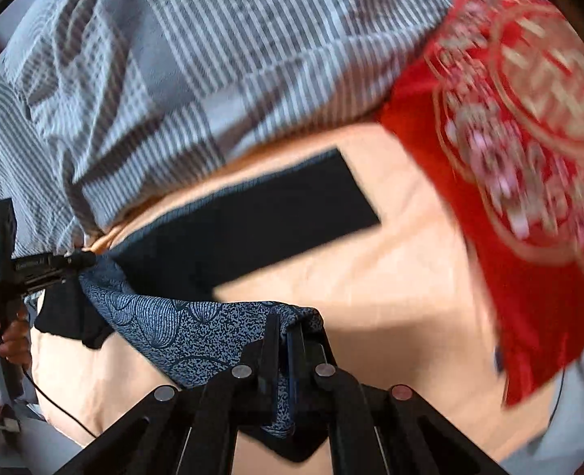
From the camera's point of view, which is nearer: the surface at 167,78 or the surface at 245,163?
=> the surface at 167,78
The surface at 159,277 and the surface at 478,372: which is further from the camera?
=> the surface at 159,277
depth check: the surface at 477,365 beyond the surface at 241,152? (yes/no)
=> no
